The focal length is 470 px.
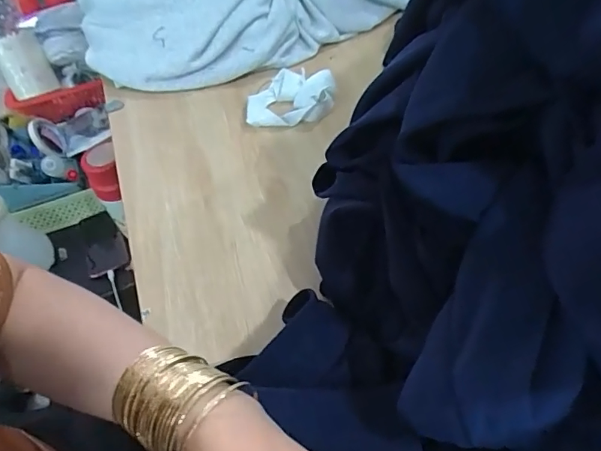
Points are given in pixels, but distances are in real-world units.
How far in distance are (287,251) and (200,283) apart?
3.59 inches

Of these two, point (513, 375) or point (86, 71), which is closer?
point (513, 375)

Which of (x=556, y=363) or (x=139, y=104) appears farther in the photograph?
(x=139, y=104)

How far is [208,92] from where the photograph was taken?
660 mm

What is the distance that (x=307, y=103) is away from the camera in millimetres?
592

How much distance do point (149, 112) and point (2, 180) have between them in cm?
45.4

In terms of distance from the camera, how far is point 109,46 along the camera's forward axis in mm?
687

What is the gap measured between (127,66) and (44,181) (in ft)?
1.370

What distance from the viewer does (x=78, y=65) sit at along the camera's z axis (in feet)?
3.619

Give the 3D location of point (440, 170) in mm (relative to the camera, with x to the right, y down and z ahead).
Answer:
(80, -31, 265)

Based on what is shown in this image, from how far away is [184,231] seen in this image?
1.702 ft

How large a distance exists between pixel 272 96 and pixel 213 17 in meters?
0.131

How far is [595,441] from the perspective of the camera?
243 mm

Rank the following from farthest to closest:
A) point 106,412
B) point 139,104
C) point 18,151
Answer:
point 18,151
point 139,104
point 106,412

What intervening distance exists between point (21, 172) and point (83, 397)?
810 mm

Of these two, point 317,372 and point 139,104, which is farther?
point 139,104

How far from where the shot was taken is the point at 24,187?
0.950m

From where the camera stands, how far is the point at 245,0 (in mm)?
659

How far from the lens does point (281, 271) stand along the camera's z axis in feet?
1.519

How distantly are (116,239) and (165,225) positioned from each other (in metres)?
0.588

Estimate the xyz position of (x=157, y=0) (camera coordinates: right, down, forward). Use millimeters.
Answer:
(-203, -321, 683)

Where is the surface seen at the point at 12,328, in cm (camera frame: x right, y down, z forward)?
(-18.0, 6.5, 29.9)

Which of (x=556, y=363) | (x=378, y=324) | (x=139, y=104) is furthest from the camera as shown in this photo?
(x=139, y=104)
